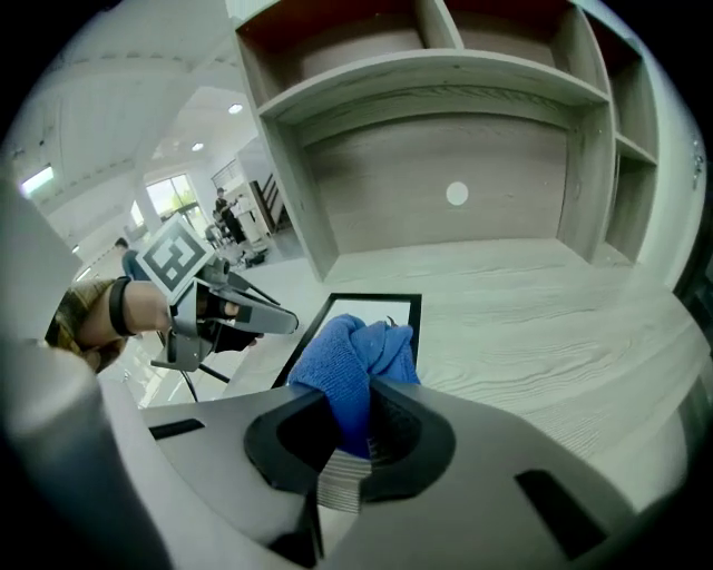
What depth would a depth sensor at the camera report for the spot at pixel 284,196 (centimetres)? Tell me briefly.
25 centimeters.
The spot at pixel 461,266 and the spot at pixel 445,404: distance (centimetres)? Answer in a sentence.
It comes to 29 centimeters.
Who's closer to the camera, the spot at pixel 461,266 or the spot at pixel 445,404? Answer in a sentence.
It looks like the spot at pixel 445,404 is nearer.
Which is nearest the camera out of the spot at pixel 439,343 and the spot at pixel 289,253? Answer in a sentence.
The spot at pixel 439,343 is closer.
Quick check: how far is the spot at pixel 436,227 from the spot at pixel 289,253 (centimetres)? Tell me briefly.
Estimated: 228 centimeters.
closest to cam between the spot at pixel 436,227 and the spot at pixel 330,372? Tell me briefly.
Closer: the spot at pixel 330,372
